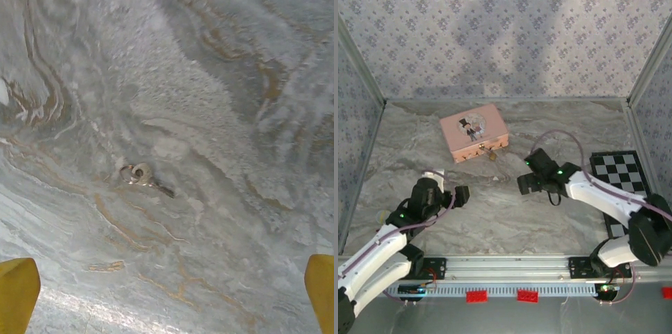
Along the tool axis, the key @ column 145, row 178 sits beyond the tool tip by 4 in.
